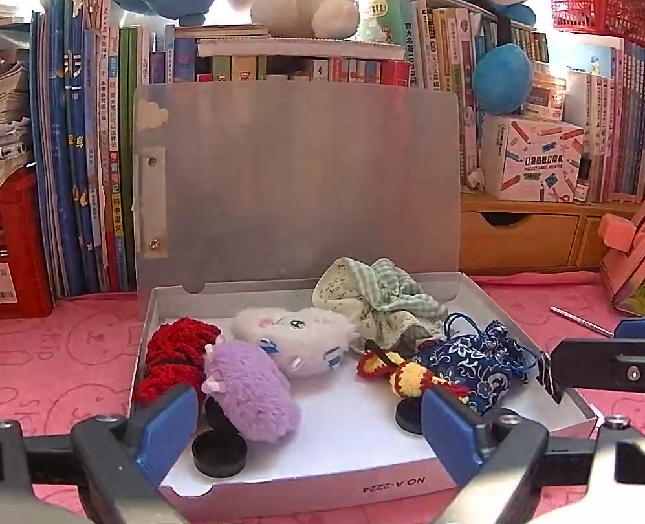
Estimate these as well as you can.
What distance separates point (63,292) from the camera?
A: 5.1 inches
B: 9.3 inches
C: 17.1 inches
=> C
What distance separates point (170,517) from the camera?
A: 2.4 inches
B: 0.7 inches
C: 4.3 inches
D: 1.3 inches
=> A
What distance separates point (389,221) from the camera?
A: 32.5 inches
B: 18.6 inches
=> B
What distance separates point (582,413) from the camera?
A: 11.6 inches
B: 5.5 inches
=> A
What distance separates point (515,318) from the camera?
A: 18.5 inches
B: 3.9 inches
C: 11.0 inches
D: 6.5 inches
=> A
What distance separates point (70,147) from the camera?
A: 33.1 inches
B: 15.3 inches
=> B
